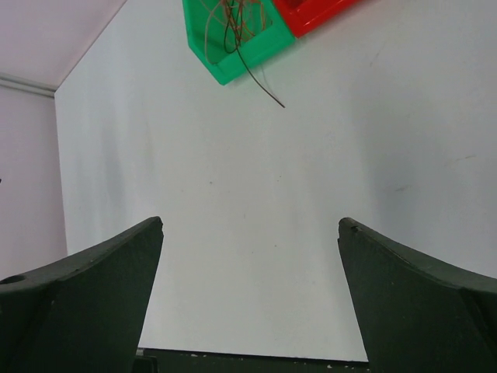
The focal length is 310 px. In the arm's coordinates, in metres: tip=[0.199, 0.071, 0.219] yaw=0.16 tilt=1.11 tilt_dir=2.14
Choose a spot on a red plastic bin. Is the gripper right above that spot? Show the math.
Red plastic bin: at (304, 15)
Going straight down, the gripper lands at: (381, 216)
Error right in the image ≈ -0.056 m
Error up in the image ≈ 0.216 m
Image right, in the arm's axes = (cos(yaw), sin(yaw)) = (cos(0.16), sin(0.16)) = (0.987, 0.159)
Image up, in the arm's axes = (-sin(yaw), cos(yaw)) = (-0.159, 0.987)
Move = error right × image right + error up × image up = -0.056 × (0.987, 0.159) + 0.216 × (-0.159, 0.987) = (-0.090, 0.204) m
New position = tip + move = (0.199, 0.071) + (-0.090, 0.204) = (0.109, 0.275) m
Length of the move = √((-0.090)² + 0.204²) = 0.223 m
Lined up (within 0.02 m)? 0.223 ≥ 0.02, so no
